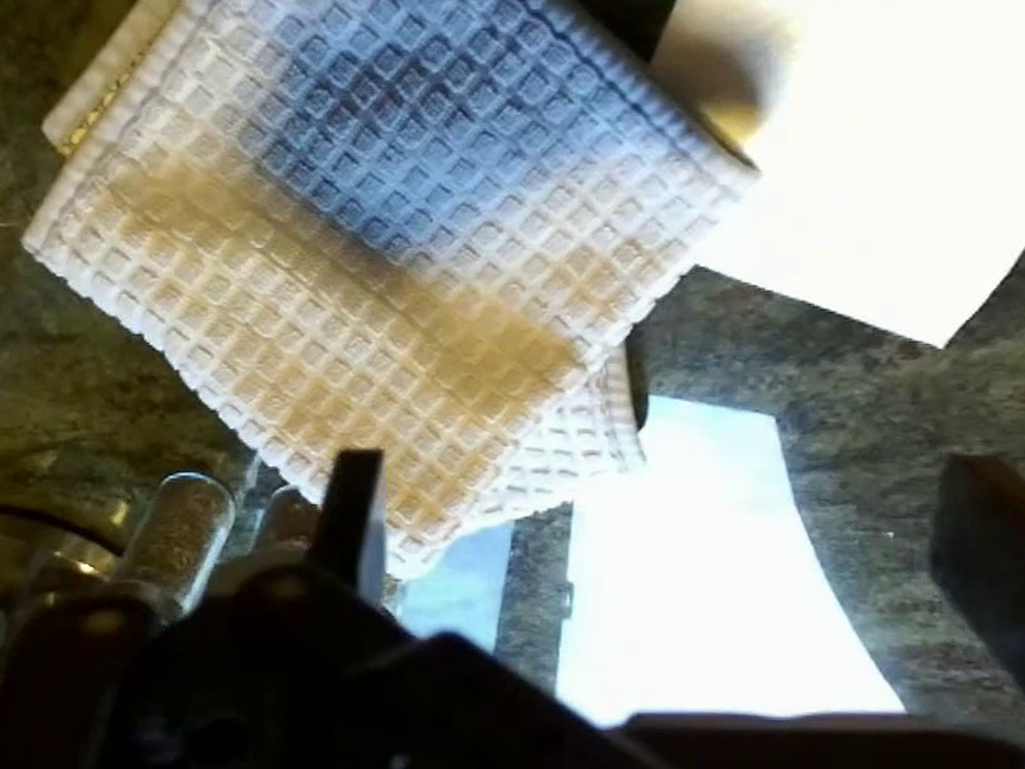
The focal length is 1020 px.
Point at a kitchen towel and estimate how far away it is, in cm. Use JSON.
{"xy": [393, 191], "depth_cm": 38.8}
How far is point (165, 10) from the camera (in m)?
0.362
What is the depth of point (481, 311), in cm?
40.5
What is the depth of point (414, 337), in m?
0.403
